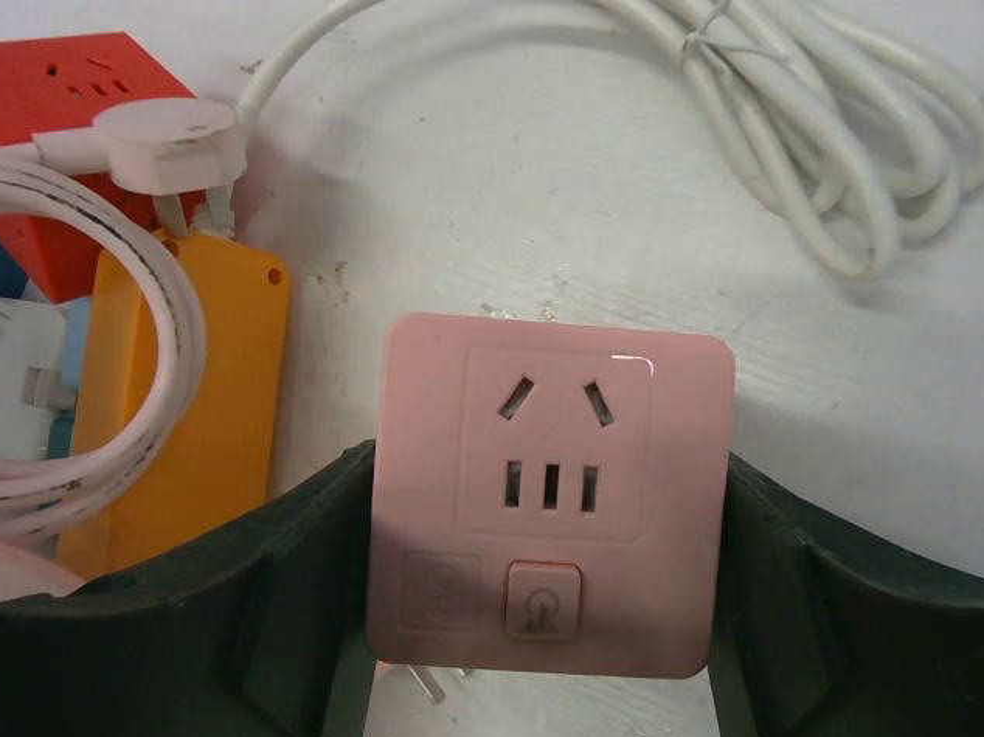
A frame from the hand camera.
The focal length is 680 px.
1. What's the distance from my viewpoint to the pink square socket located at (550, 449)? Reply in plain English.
In camera coordinates, the pink square socket located at (550, 449) has a depth of 106 mm.
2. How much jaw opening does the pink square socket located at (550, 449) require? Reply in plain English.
The span of the pink square socket located at (550, 449) from edge to edge is 56 mm.
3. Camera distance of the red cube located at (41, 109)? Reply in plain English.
Seen from the camera, the red cube located at (41, 109) lies at a depth of 190 mm.
